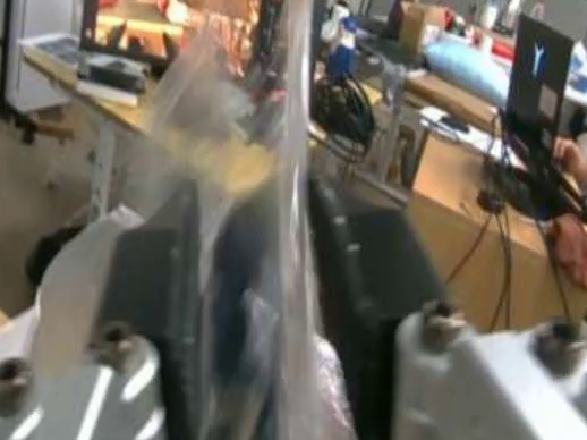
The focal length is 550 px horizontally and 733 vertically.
| measured depth of the surface at x=11, y=282 | 1.83 m |
| camera distance the surface at x=9, y=234 minus the surface at x=562, y=209 | 0.57 m |
| the surface at x=11, y=282–the surface at x=9, y=234 distance | 0.25 m |
